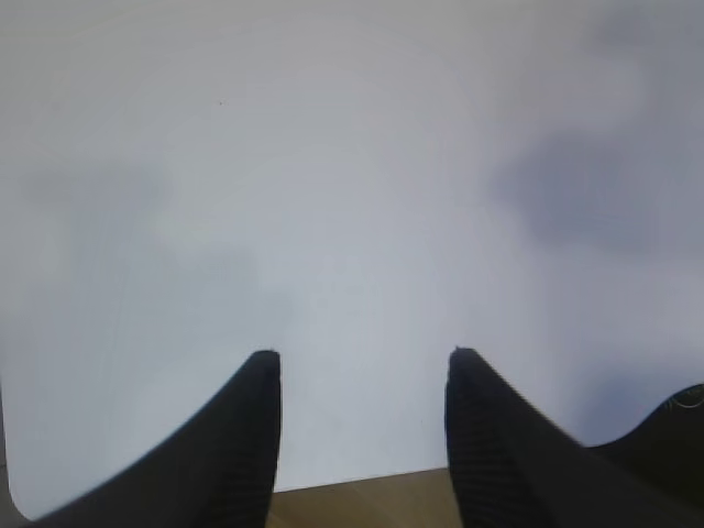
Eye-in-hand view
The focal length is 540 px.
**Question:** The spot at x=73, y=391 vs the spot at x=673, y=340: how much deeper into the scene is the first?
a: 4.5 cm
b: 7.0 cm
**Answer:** b

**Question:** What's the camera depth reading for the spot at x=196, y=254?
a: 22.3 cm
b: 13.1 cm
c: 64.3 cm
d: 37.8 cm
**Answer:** d

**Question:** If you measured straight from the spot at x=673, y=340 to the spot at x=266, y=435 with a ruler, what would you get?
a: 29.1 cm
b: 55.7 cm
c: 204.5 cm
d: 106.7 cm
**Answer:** a

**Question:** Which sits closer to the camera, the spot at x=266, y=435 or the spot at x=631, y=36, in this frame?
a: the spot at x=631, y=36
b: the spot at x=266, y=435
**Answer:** b

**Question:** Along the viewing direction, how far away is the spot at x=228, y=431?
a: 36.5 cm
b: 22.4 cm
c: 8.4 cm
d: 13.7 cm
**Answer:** c

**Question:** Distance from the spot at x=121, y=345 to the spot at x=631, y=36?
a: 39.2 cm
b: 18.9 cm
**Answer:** a

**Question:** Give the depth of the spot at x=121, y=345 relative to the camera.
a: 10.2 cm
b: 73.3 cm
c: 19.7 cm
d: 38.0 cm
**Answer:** d

